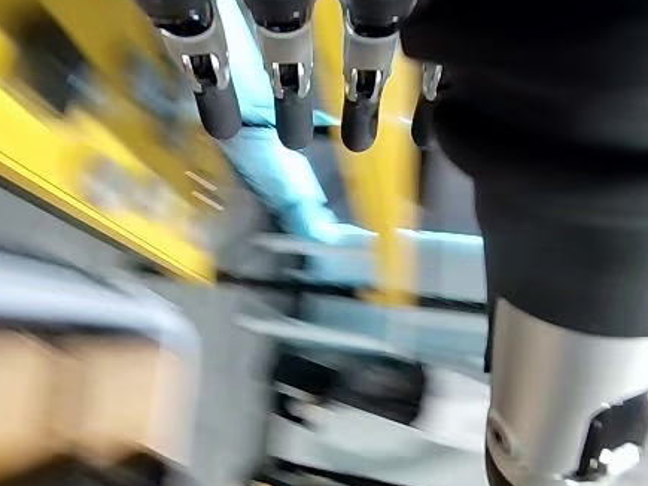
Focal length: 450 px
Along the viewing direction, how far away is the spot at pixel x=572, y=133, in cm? The depth is 6.5 cm.
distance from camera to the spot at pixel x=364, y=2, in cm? Around 10.1 cm.
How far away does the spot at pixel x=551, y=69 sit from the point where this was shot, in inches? Roughly 2.4 in from the viewpoint.
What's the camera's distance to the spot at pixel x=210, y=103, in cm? Roughly 16.0 cm.
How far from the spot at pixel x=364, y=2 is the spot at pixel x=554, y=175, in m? It comes to 0.060 m.
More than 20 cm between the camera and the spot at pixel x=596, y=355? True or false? False.
